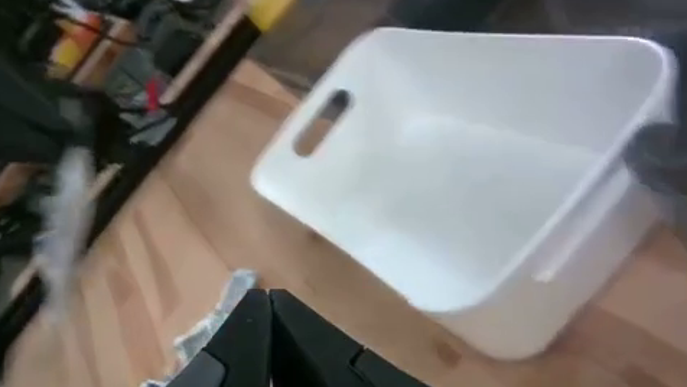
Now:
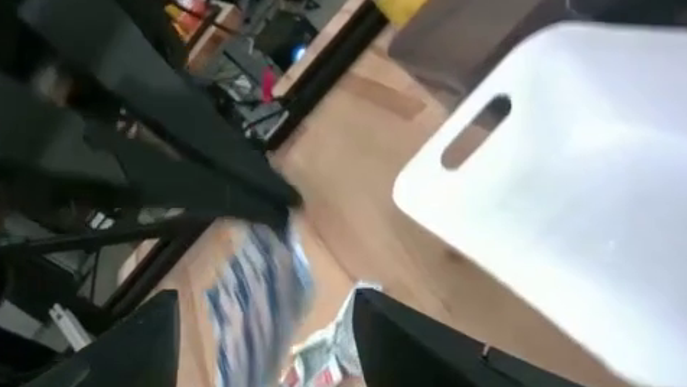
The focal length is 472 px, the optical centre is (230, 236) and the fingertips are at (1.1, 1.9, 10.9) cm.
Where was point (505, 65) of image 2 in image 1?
[339, 65]
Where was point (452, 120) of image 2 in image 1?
[298, 113]
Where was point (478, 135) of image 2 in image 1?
[324, 125]
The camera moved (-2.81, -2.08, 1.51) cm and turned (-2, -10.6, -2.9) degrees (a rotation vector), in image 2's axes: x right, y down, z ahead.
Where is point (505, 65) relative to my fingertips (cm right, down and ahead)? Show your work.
In image 1: (339, 65)
Lens distortion: small
With the camera's turn undone = (339, 65) rotated by (2, 10.6, 2.9) degrees = (448, 43)
Parallax in x = 448 - 505 = -57 px
Pixels from centre = 448 - 230 = 218 px
Depth = (focal length × move right - pixels from centre × move ahead) / parallax = (472 × (-2.81) - 218 × 1.51) / (-57) = (-1326.32 - 329.18) / (-57) = -1655.5 / (-57) = 29.0 cm
Right of the camera ≈ 17.1 cm
Down from the camera ≈ -10.7 cm
From the fingertips = (right, down, depth) - fingertips = (17.1, -10.7, 29.0) - (1.1, 1.9, 10.9) = (16.0, -12.6, 18.1) cm
Between the fingers? no
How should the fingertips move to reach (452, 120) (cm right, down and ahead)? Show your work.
In image 1: (298, 113)
Lens distortion: small
With the camera's turn undone = (298, 113) rotated by (2, 10.6, 2.9) degrees = (399, 95)
Parallax in x = 399 - 452 = -53 px
Pixels from centre = 399 - 230 = 169 px
Depth = (focal length × move right - pixels from centre × move ahead) / parallax = (472 × (-2.81) - 169 × 1.51) / (-53) = (-1326.32 - 255.19) / (-53) = -1581.51 / (-53) = 29.8 cm
Right of the camera = (x - centre x) × depth / focal length = (452 - 230) × 29.8 / 472 = 14.0 cm
Down from the camera = (y - centre y) × depth / focal length = (120 - 236) × 29.8 / 472 = -7.3 cm
From the fingertips = (right, down, depth) - fingertips = (14.0, -7.3, 29.8) - (1.1, 1.9, 10.9) = (12.9, -9.2, 18.9) cm
Between the fingers? no
